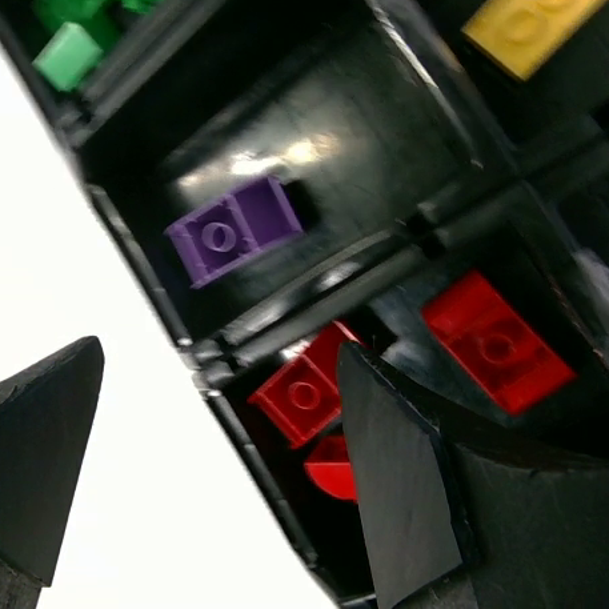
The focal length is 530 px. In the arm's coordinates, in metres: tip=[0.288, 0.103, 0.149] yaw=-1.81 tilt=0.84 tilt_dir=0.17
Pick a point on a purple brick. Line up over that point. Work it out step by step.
Purple brick: at (227, 232)
Spot straight below the gripper: (283, 318)
Offset right in the image ≈ -0.041 m
Offset up in the image ≈ 0.032 m
Image right, in the arm's axes = (cos(yaw), sin(yaw)) = (cos(-1.81), sin(-1.81)) = (-0.237, -0.972)
Image up, in the arm's axes = (-sin(yaw), cos(yaw)) = (0.972, -0.237)
Move = offset right × image right + offset up × image up = -0.041 × (-0.237, -0.972) + 0.032 × (0.972, -0.237) = (0.041, 0.032) m
New position = tip + move = (0.288, 0.103) + (0.041, 0.032) = (0.329, 0.135) m
Distance to move = √(0.041² + 0.032²) = 0.052 m
Already lined up (within 0.02 m)? 0.052 ≥ 0.02, so no
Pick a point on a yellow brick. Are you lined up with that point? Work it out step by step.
Yellow brick: at (537, 8)
Spot straight below the gripper: (283, 318)
Offset right in the image ≈ 0.086 m
Offset up in the image ≈ 0.125 m
Image right, in the arm's axes = (cos(yaw), sin(yaw)) = (cos(-1.81), sin(-1.81)) = (-0.237, -0.972)
Image up, in the arm's axes = (-sin(yaw), cos(yaw)) = (0.972, -0.237)
Move = offset right × image right + offset up × image up = 0.086 × (-0.237, -0.972) + 0.125 × (0.972, -0.237) = (0.101, -0.113) m
New position = tip + move = (0.288, 0.103) + (0.101, -0.113) = (0.389, -0.010) m
Distance to move = √(0.101² + (-0.113)²) = 0.152 m
Lined up (within 0.02 m)? 0.152 ≥ 0.02, so no
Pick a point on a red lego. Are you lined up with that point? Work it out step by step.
Red lego: at (479, 328)
Spot straight below the gripper: (283, 318)
Offset right in the image ≈ 0.069 m
Offset up in the image ≈ -0.009 m
Image right, in the arm's axes = (cos(yaw), sin(yaw)) = (cos(-1.81), sin(-1.81)) = (-0.237, -0.972)
Image up, in the arm's axes = (-sin(yaw), cos(yaw)) = (0.972, -0.237)
Move = offset right × image right + offset up × image up = 0.069 × (-0.237, -0.972) + (-0.009) × (0.972, -0.237) = (-0.025, -0.065) m
New position = tip + move = (0.288, 0.103) + (-0.025, -0.065) = (0.263, 0.038) m
Distance to move = √((-0.025)² + (-0.065)²) = 0.070 m
Lined up (within 0.02 m)? 0.070 ≥ 0.02, so no
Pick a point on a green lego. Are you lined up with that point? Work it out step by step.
Green lego: at (72, 52)
Spot straight below the gripper: (283, 318)
Offset right in the image ≈ -0.126 m
Offset up in the image ≈ 0.123 m
Image right, in the arm's axes = (cos(yaw), sin(yaw)) = (cos(-1.81), sin(-1.81)) = (-0.237, -0.972)
Image up, in the arm's axes = (-sin(yaw), cos(yaw)) = (0.972, -0.237)
Move = offset right × image right + offset up × image up = -0.126 × (-0.237, -0.972) + 0.123 × (0.972, -0.237) = (0.149, 0.093) m
New position = tip + move = (0.288, 0.103) + (0.149, 0.093) = (0.437, 0.196) m
Distance to move = √(0.149² + 0.093²) = 0.176 m
Lined up (within 0.02 m)? 0.176 ≥ 0.02, so no
